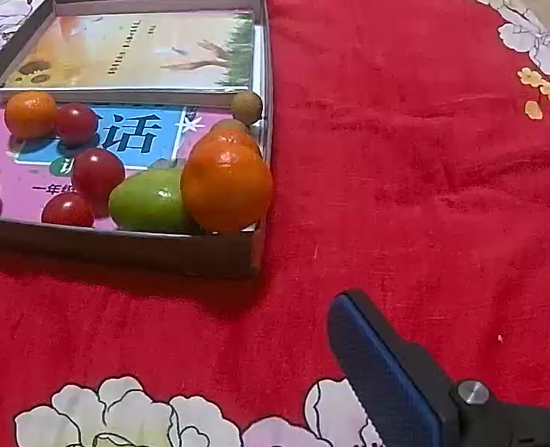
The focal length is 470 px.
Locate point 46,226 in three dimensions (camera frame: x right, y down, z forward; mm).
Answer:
(-114, 4, 215)

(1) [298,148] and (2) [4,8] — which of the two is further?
(2) [4,8]

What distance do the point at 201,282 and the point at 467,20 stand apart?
36.2 centimetres

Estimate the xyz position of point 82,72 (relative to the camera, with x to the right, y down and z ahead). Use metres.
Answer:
(-0.152, -0.122, 0.336)

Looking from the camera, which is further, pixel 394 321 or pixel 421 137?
pixel 421 137

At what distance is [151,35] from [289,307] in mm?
282

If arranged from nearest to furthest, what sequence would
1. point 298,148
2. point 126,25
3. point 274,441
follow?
point 274,441
point 298,148
point 126,25

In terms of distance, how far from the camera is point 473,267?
242 millimetres

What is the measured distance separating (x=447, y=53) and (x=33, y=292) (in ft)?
1.197

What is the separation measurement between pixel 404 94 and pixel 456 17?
0.147 meters

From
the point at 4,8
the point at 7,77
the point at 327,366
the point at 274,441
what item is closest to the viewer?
the point at 274,441

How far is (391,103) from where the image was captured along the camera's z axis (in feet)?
1.083

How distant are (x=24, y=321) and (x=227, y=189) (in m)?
0.128

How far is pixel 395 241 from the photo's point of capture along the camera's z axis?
0.255 m

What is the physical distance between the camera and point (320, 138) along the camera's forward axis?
30.4 centimetres

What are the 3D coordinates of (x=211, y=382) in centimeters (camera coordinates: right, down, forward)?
(-2.6, 7.4, 20.6)

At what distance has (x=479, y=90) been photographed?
33.8cm

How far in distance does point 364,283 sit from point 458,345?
0.060 meters

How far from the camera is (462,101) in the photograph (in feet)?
1.085

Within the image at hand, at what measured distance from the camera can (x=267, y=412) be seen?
19.5 cm

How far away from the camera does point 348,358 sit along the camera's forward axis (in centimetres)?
10.9

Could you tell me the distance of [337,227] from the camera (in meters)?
0.260

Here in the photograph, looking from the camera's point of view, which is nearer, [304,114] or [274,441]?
[274,441]
